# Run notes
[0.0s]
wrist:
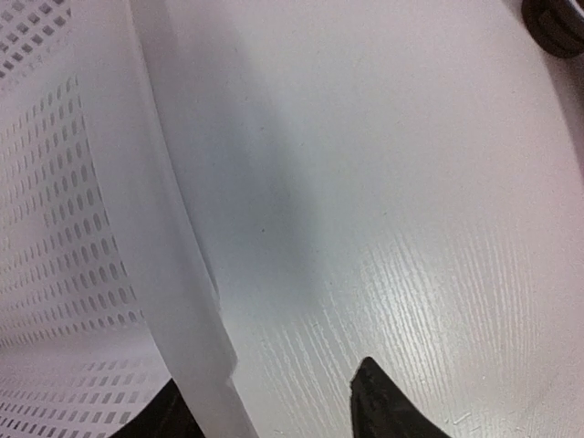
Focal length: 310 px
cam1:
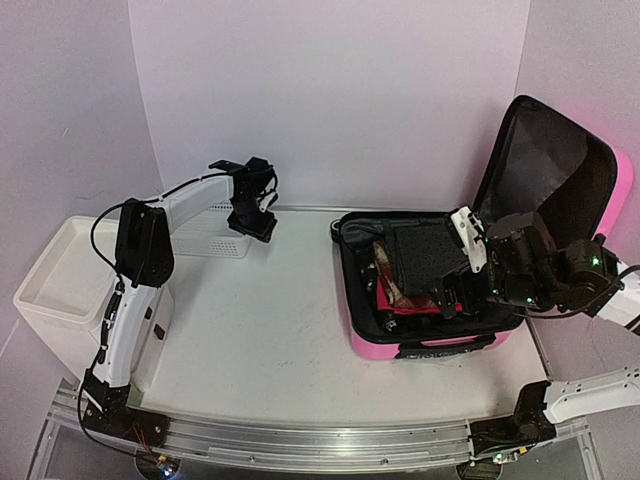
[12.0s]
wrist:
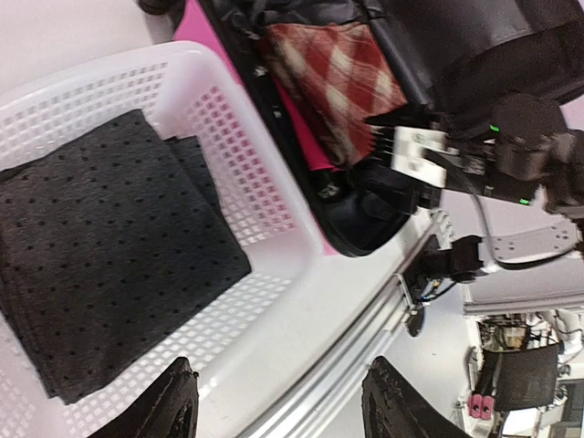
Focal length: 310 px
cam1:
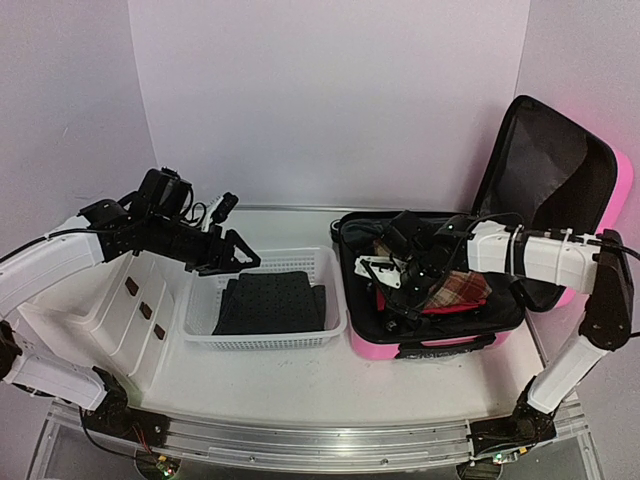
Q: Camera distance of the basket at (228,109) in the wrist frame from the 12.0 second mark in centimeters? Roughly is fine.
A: 29
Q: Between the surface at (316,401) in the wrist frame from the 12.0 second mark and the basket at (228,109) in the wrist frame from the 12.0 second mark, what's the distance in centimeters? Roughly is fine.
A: 39
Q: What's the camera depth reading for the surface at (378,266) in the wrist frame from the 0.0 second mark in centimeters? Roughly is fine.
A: 16
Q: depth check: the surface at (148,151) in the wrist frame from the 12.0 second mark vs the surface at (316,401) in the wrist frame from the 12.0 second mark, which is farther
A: surface at (316,401) in the wrist frame from the 12.0 second mark
